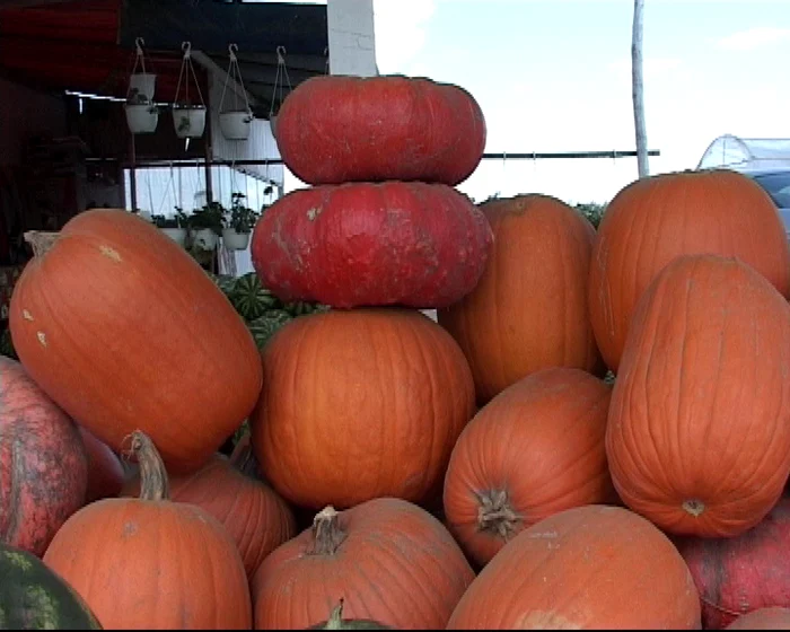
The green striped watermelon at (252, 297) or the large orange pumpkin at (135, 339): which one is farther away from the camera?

the green striped watermelon

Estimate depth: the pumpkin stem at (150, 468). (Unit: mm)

~1900 millimeters

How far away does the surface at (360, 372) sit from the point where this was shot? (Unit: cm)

~218.7 centimeters

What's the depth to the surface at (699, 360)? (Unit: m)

~1.856 meters

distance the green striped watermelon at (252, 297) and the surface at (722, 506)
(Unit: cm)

~250.9 centimeters

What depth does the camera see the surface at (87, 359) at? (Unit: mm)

~2000 millimeters

